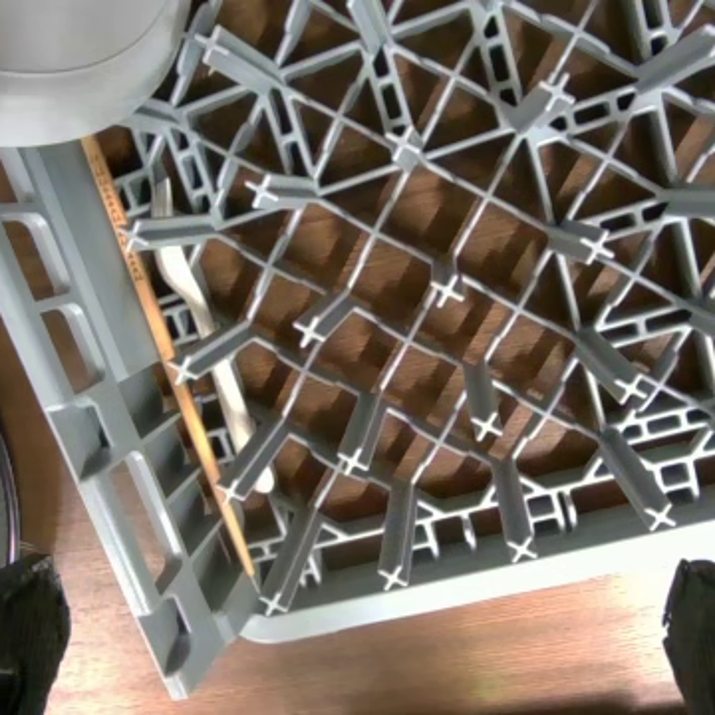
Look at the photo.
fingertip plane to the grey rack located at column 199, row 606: 0.157 meters
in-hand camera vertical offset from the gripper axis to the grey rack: Down 0.165 meters
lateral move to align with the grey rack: Left 0.081 meters
